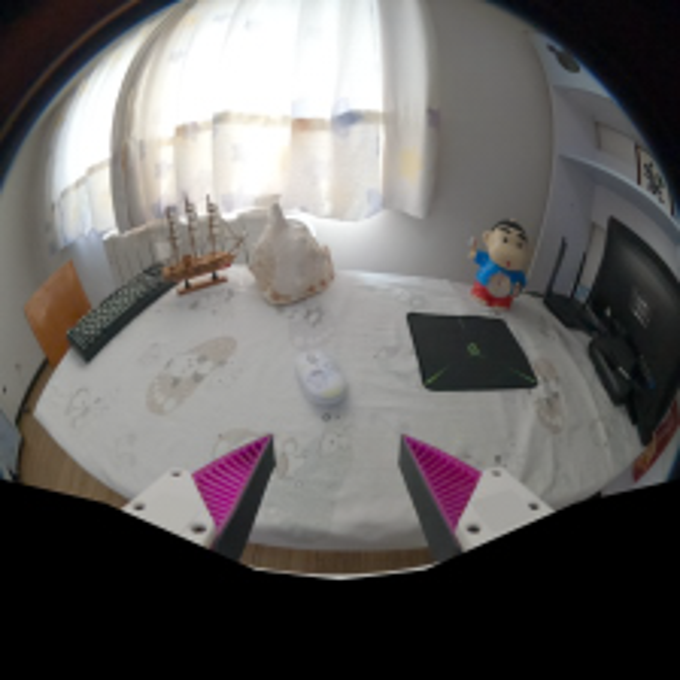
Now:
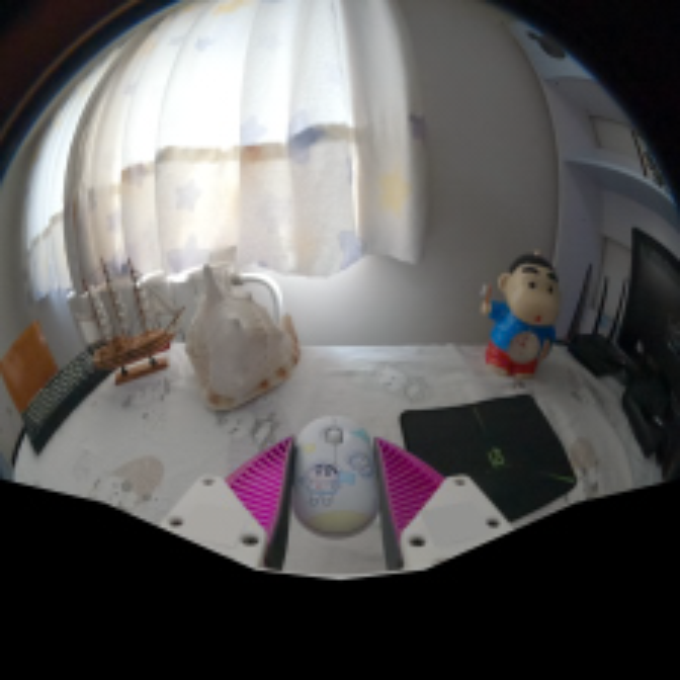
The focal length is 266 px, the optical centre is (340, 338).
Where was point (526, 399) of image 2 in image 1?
[500, 322]
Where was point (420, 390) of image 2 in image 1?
[421, 303]
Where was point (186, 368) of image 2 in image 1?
[246, 280]
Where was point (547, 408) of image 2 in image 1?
[516, 331]
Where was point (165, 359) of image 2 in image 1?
[224, 275]
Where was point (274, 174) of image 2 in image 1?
[318, 142]
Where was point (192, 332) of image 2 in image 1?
[260, 249]
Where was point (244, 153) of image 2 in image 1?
[295, 123]
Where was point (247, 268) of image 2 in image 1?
[289, 212]
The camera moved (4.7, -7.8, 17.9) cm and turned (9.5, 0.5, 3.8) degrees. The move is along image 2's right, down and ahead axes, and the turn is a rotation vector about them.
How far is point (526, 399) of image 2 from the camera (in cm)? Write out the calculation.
Same point in image 1: (500, 322)
Lens distortion: too large to triangulate
Estimated depth ≈ 36.3 cm
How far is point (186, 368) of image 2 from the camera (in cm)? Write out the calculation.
Same point in image 1: (246, 280)
Lens distortion: too large to triangulate
Estimated depth ≈ 43.9 cm
